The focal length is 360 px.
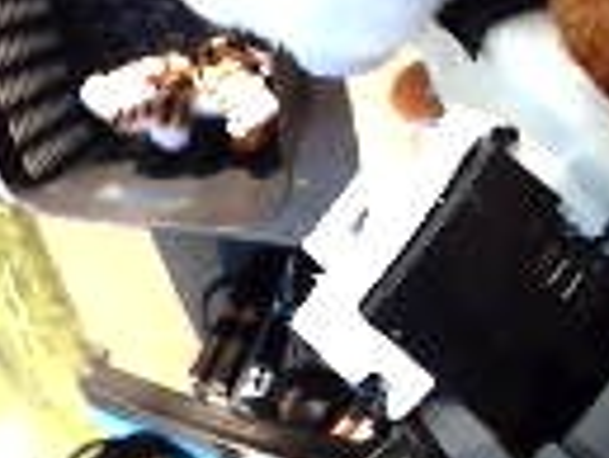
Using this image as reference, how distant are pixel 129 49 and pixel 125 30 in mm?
20

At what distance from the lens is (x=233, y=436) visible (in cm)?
35.9

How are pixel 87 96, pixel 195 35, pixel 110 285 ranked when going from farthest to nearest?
pixel 110 285, pixel 195 35, pixel 87 96

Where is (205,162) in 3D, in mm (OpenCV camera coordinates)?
(-91, -62, 321)

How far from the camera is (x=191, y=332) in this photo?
1475 millimetres

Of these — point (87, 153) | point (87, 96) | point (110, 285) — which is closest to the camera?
point (87, 96)

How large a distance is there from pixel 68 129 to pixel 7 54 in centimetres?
11.0

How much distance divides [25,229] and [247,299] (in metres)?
1.490

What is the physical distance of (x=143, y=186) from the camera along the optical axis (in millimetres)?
300

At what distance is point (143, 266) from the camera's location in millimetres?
1305

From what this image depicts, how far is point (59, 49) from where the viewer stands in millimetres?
305

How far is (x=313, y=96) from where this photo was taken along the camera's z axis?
322mm

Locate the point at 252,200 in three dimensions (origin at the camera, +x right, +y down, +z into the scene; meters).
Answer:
(-0.038, -0.021, 0.263)

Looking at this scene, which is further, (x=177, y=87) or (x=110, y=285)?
(x=110, y=285)

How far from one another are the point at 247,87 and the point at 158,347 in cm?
166.4

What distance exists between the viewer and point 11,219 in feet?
4.328

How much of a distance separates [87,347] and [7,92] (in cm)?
202.1

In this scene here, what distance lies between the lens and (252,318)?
44.5 cm

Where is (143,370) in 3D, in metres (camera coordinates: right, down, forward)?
(-0.858, 0.811, 1.789)

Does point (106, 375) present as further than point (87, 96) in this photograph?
Yes

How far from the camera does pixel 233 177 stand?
301 mm

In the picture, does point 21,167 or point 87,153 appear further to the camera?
point 87,153

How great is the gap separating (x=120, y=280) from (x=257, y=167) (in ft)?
4.421
